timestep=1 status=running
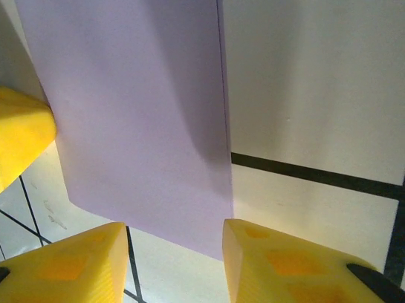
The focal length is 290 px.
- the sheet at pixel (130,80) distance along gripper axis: 3.4 cm
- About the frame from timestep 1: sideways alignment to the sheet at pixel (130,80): 1.5 cm to the left
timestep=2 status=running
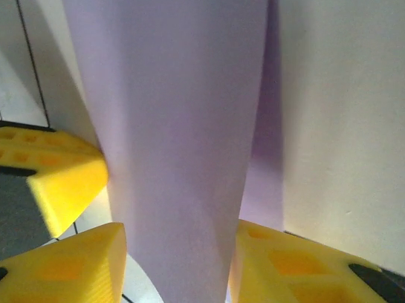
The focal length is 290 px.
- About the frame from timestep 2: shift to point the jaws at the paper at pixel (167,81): 0.2 cm to the left and 4.0 cm up
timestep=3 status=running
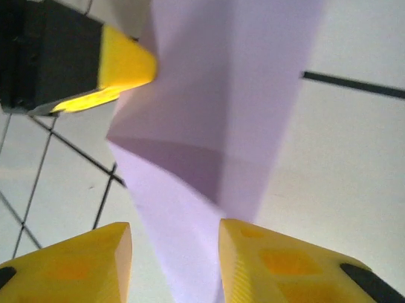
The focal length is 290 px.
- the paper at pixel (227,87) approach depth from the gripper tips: 9.2 cm
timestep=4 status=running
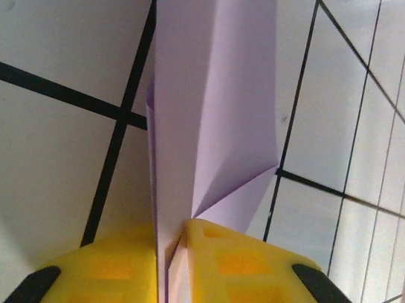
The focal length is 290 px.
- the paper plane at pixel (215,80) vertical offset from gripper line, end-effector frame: 4.0 cm up
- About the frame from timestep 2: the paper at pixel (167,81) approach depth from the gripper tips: 3.3 cm
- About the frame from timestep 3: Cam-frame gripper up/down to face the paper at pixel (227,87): up
